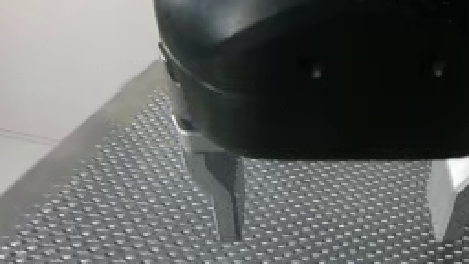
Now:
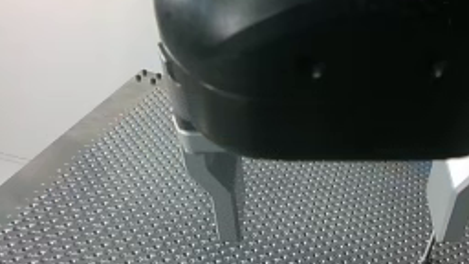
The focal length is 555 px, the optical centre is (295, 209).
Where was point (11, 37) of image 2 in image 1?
[41, 15]
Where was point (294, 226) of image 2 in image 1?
[353, 199]
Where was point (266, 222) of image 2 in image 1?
[323, 196]
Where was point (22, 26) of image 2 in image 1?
[51, 3]
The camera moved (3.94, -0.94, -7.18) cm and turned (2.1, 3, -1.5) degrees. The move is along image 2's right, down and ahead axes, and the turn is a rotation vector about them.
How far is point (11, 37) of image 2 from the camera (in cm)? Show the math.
Same point in image 1: (41, 15)
Lens distortion: small
Corrected for the turn = (41, 15) rotated by (-2.1, -3, 1.5) degrees = (13, 26)
Parallax in y = 26 − 37 = -11 px
Pixels from centre = 26 − 209 = -183 px
Depth = (focal length × move down − pixels from centre × move ahead) ÷ parallax = (555 × (-0.94) − (-183) × (-7.18)) ÷ (-11) = (-521.7 − 1313.94) ÷ (-11) = -1835.64 ÷ (-11) = 166.9 cm
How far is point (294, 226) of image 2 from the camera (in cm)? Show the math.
Same point in image 1: (353, 199)
Lens distortion: small
Corrected for the turn = (353, 199) rotated by (-2.1, -3, 1.5) degrees = (324, 220)
Parallax in x = 324 − 294 = 30 px
Pixels from centre = 324 − 295 = 29 px
Depth = (focal length × move right − pixels from centre × move ahead) ÷ parallax = (555 × 3.94 − 29 × (-7.18)) ÷ 30 = (2186.7 − (-208.22)) ÷ 30 = 2394.92 ÷ 30 = 79.8 cm
